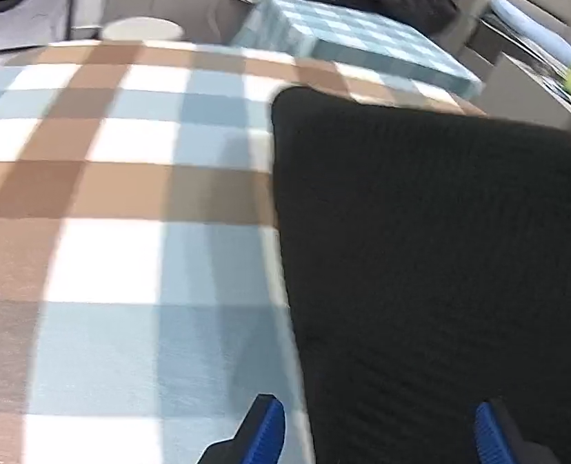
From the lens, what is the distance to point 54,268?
0.24 m

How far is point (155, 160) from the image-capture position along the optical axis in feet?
1.13

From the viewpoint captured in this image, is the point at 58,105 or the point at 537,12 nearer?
the point at 58,105

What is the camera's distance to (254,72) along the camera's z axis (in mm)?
542

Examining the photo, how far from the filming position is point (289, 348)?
237 mm

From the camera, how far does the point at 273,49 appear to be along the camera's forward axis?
4.467ft

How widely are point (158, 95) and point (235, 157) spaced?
0.14 m

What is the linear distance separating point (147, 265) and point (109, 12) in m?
1.80

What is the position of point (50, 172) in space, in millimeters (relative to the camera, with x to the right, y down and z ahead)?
(-195, -54, 306)

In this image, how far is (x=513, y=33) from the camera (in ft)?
8.05

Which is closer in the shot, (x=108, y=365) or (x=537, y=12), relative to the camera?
(x=108, y=365)

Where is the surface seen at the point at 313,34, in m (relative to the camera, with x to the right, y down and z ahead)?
(0.055, -0.603, 1.186)

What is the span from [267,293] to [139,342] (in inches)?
3.44

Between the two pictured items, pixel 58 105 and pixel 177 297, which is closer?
pixel 177 297

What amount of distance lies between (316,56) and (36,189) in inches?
41.58

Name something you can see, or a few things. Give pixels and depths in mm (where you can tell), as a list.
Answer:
- black knit garment (460, 275)
- white stool (143, 30): 1484 mm
- small teal-checked table (349, 34): 1308 mm
- checked tablecloth (46, 275): 235 mm

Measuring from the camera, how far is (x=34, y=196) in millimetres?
283

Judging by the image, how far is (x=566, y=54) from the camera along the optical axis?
2327 mm
